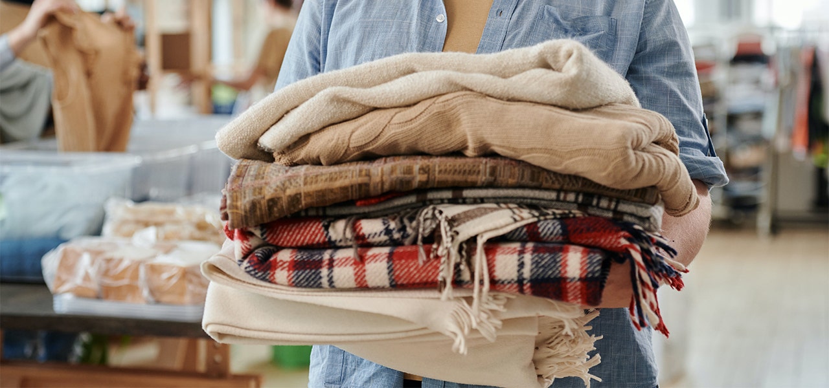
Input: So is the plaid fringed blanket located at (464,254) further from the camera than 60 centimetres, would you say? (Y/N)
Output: Y
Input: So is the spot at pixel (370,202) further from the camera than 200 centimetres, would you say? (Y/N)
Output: N
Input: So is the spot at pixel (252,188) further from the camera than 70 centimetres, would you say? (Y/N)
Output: Y
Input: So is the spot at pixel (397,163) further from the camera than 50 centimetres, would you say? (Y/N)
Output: Y
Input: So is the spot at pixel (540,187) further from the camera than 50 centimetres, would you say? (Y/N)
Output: Y
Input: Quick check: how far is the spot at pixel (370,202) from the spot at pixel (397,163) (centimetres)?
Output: 4.9
